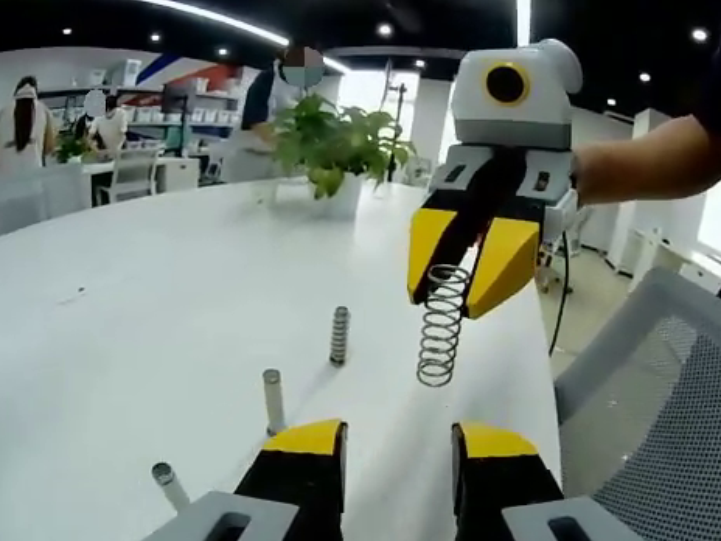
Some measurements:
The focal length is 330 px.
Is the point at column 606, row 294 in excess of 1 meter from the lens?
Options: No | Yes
Yes
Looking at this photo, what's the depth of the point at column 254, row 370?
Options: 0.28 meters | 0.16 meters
0.28 meters
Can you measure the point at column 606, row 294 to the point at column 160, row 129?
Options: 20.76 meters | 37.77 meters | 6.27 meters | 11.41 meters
6.27 meters
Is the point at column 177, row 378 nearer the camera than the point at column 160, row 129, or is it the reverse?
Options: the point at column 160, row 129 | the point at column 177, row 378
the point at column 177, row 378
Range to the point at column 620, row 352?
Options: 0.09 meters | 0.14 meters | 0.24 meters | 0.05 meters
0.24 meters
